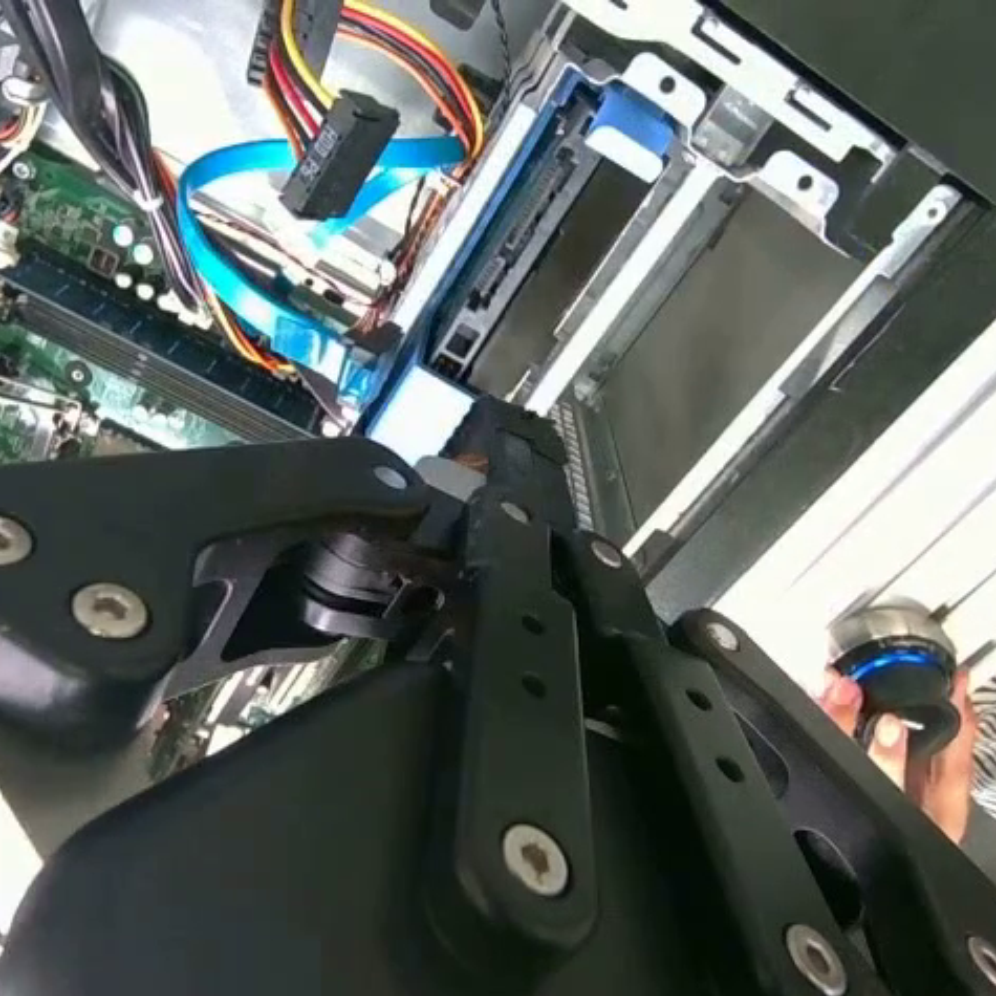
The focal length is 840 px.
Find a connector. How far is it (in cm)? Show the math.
Location: (326, 179)
Endpoints: (304, 217), (374, 100)
Apparent size = sqrt((374 - 304)^2 + (217 - 100)^2) = 136 px
Real size ≈ 2.4 cm
Depth = focal length * real size / apparent size = 840 * 2.4 / 136 = 14.8 cm
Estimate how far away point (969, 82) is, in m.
0.147
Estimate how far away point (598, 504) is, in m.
0.291
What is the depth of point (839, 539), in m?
0.411
